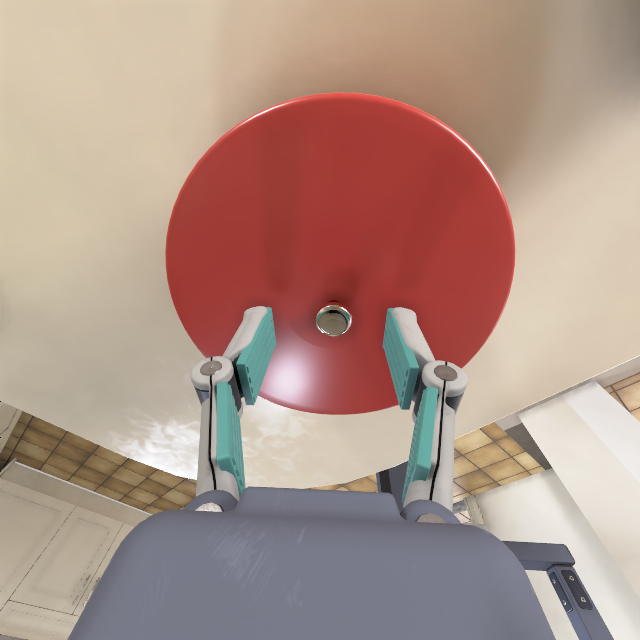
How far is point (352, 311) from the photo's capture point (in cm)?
16.3

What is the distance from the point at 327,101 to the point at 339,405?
184 mm

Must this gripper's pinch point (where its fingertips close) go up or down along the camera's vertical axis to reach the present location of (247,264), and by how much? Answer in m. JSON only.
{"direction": "up", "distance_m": 0.040}

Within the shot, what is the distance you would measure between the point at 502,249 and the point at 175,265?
17.5 cm

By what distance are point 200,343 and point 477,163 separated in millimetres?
183

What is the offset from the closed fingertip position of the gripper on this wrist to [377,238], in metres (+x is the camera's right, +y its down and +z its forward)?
(0.025, -0.051, 0.003)

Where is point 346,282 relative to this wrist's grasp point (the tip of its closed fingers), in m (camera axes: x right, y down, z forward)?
(0.011, -0.031, 0.017)

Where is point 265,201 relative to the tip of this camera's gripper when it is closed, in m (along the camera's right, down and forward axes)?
(-0.031, -0.067, -0.003)

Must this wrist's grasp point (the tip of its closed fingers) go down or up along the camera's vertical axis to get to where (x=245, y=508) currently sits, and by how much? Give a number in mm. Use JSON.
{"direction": "down", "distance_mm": 27}

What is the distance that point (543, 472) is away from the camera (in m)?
1.956

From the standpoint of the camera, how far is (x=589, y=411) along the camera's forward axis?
4.649 feet

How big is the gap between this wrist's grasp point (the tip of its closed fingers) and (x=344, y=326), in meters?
0.018

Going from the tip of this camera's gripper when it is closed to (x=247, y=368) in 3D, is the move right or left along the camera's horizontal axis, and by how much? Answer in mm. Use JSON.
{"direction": "left", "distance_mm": 32}

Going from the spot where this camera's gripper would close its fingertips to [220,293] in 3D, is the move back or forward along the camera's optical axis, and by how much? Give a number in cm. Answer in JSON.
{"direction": "forward", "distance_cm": 2.6}

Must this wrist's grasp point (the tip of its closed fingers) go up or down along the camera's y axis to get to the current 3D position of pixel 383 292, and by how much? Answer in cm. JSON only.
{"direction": "up", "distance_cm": 2.5}

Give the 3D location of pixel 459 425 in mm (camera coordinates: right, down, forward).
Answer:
(177, 134, 348)

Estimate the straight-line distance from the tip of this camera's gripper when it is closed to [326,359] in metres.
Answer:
0.051

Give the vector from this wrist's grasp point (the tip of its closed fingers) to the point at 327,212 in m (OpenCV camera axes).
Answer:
(0.000, -0.062, -0.002)

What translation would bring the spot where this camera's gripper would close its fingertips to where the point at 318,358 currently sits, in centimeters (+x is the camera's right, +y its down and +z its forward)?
(-0.5, 1.6, 4.8)

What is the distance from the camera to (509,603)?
0.128 feet
